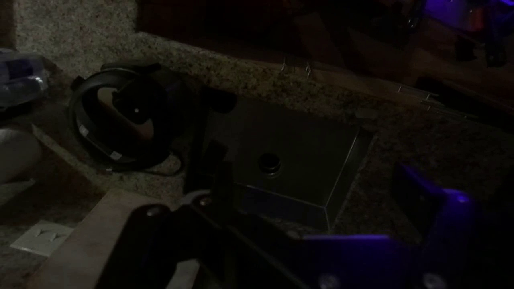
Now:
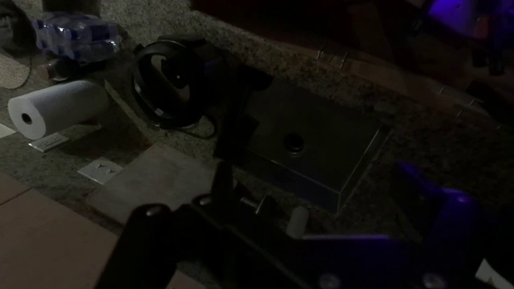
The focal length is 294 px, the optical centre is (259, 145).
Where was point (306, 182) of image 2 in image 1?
[289, 202]
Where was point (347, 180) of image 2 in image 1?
[331, 193]
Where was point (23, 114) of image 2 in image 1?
out of view
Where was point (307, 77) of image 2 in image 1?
[281, 92]
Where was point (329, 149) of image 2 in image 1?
[307, 164]
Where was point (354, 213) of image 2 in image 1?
[347, 228]
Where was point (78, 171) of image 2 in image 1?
[12, 245]
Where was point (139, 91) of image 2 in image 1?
[85, 134]
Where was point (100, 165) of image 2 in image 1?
[41, 231]
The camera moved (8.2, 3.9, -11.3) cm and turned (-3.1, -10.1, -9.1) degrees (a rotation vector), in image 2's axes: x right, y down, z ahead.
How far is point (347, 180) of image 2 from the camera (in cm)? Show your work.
Same point in image 1: (331, 193)
Lens distortion: small
Without the rotation = (331, 193) rotated by (3.1, 10.1, 9.1) degrees = (380, 195)
Disparity in x = 380 - 347 = 33 px
Pixels from centre = 380 - 259 = 121 px
Depth = (focal length * move right - pixels from centre * move ahead) / disparity = (294 * 8.2 - 121 * (-11.3)) / 33 = (2410.8 - (-1367.3)) / 33 = 3778.1 / 33 = 114.5 cm
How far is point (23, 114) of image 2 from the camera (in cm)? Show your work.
Same point in image 1: out of view, so can't triangulate
Estimated depth ~ 108.0 cm
